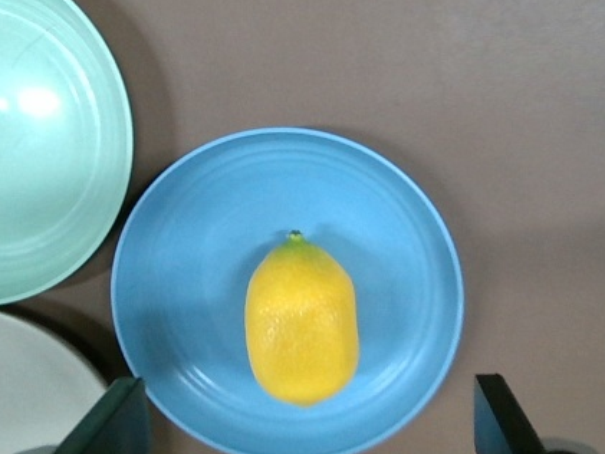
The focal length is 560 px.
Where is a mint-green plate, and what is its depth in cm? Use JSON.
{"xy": [7, 114], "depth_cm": 31.9}
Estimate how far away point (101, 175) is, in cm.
31.7
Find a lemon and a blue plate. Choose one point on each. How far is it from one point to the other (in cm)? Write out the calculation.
Lemon: pixel (302, 313), depth ~ 27.1 cm
Blue plate: pixel (199, 232), depth ~ 32.2 cm
Offset in the image plane ~ 7.3 cm
Depth offset = 32.2 - 27.1 = 5.1 cm
Straight-line distance = sqrt(offset in the image plane**2 + depth offset**2) = sqrt(7.3**2 + 5.1**2) = 8.9 cm
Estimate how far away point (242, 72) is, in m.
0.32
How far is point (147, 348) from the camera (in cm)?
32.4
